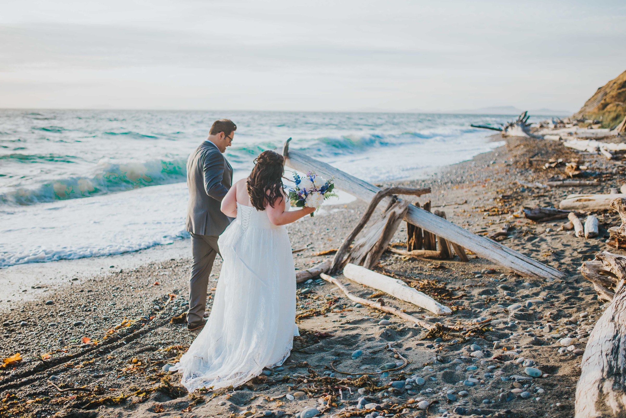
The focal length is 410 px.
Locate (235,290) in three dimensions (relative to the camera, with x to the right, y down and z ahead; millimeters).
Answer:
(-763, 805, 4046)

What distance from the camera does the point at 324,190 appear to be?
412 cm

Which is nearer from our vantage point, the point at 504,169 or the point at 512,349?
the point at 512,349

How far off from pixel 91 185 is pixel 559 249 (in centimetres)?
1487

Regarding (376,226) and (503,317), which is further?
(376,226)

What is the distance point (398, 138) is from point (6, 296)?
33937 mm

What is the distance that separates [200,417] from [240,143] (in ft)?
85.5

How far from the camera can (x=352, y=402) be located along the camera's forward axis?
3.12 metres

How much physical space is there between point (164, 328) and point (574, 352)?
440 centimetres

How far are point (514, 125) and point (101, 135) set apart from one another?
3151 cm

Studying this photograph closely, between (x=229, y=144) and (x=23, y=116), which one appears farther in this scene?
(x=23, y=116)

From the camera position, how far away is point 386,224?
6.13 metres

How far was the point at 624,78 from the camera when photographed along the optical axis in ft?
125

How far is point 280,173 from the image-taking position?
152 inches

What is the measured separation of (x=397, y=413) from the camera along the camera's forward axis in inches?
115

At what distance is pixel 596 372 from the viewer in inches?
104

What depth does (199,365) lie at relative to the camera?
12.7ft

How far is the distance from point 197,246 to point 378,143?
96.8ft

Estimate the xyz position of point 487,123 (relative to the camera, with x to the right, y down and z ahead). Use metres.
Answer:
(29.63, -14.44, 70.11)

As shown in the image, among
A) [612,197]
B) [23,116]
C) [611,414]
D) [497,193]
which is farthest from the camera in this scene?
[23,116]

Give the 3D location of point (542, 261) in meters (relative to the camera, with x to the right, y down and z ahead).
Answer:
(3.33, 0.77, 5.97)

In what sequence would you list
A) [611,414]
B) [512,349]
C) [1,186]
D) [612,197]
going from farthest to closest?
1. [1,186]
2. [612,197]
3. [512,349]
4. [611,414]

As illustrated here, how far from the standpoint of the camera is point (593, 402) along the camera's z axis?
2.41 meters
